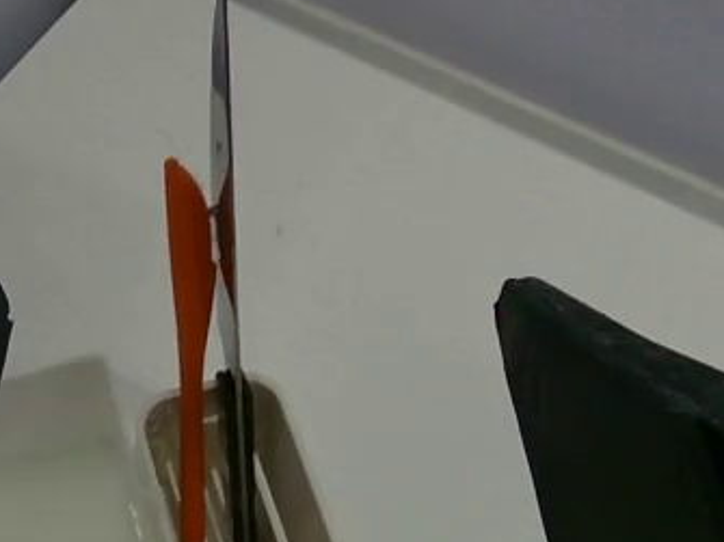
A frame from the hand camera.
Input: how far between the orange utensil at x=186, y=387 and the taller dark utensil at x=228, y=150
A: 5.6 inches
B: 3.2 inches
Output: B
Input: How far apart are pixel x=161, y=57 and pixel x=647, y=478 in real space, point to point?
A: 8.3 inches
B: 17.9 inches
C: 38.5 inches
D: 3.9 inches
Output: B
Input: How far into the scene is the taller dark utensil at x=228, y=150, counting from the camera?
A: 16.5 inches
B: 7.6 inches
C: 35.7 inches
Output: B
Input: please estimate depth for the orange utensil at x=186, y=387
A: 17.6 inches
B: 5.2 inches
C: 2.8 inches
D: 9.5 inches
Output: D
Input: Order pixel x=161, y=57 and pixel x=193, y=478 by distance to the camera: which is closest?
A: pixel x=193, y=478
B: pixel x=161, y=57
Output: A
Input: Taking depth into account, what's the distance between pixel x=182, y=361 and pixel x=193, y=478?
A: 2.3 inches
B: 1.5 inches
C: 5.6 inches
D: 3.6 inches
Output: B
